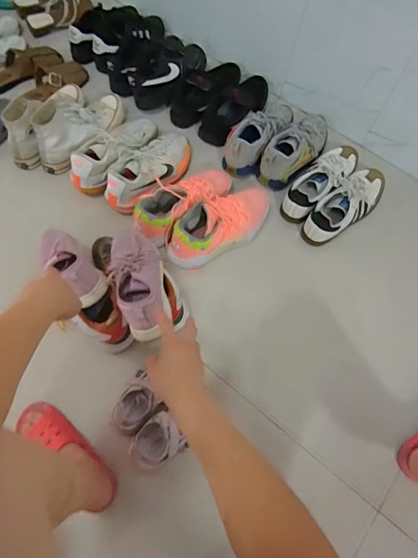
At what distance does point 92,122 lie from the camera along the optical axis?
1.10 metres

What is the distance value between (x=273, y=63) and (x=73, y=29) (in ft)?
2.14

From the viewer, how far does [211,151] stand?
118.3 cm

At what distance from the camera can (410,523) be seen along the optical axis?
71.4cm

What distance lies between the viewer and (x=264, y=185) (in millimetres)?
1090

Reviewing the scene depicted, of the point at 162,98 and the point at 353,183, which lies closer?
the point at 353,183

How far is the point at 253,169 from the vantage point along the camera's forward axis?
1.09m

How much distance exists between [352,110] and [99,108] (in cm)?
76.7

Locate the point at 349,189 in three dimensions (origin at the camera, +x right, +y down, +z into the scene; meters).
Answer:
(0.376, -0.241, 1.016)

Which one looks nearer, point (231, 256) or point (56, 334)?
point (56, 334)

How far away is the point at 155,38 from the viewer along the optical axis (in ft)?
4.38

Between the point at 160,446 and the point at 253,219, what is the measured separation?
594 millimetres

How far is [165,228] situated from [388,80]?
2.394ft

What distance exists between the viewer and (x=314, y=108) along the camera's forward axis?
1247 millimetres

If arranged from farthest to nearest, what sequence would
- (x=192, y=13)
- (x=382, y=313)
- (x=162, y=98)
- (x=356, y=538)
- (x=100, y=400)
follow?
(x=192, y=13), (x=162, y=98), (x=382, y=313), (x=100, y=400), (x=356, y=538)

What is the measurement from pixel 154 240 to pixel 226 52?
826 millimetres

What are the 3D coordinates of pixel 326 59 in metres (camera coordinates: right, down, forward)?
(0.355, -0.660, 1.140)

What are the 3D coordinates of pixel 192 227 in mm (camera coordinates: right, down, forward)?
(-40, -130, 953)

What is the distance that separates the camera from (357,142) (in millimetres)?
1188

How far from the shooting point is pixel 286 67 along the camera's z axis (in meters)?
1.23

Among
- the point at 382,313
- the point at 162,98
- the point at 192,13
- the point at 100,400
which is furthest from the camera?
the point at 192,13

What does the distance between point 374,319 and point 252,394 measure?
0.39 metres

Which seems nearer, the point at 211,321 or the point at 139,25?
the point at 211,321
